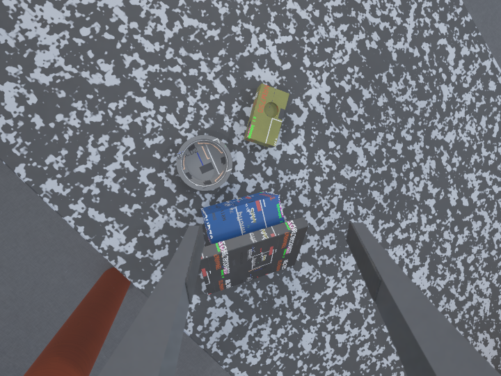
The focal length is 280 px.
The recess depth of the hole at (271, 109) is 0.4 cm.
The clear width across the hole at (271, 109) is 1.7 cm.
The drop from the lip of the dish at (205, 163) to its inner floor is 1.1 cm.
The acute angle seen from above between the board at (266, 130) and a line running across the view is 75°.
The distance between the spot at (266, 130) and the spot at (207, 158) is 7.1 cm.
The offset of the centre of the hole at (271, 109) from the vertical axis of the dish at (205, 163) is 9.2 cm.
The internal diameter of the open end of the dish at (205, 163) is 5.0 cm.
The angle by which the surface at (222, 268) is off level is 47°.
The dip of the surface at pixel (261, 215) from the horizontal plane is 0°.
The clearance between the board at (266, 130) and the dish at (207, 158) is 2.3 cm.
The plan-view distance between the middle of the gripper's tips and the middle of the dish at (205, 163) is 4.6 cm.
